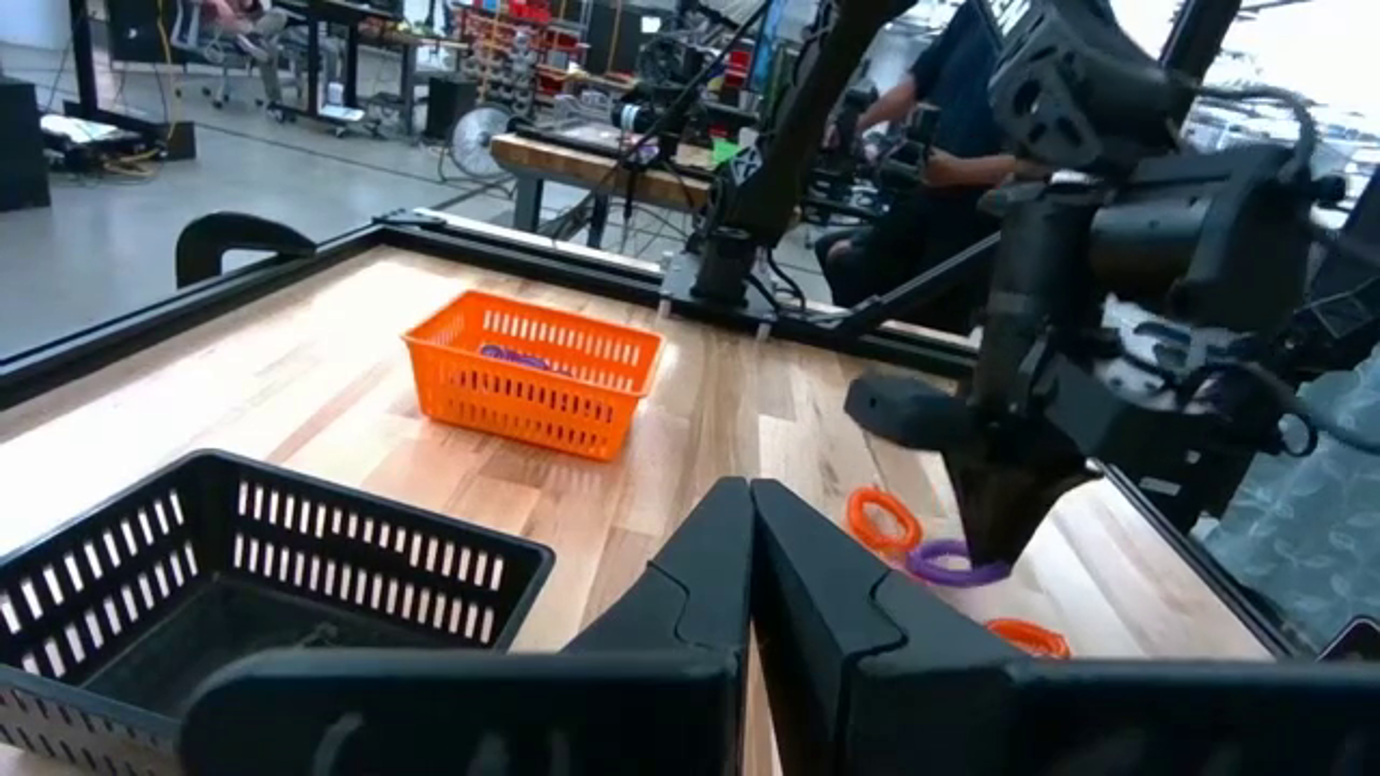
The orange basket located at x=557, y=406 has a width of 14 centimetres.
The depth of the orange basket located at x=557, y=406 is 43 centimetres.
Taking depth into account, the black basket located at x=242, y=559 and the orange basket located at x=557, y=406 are 18 centimetres apart.
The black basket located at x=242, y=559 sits 29 centimetres from the camera.
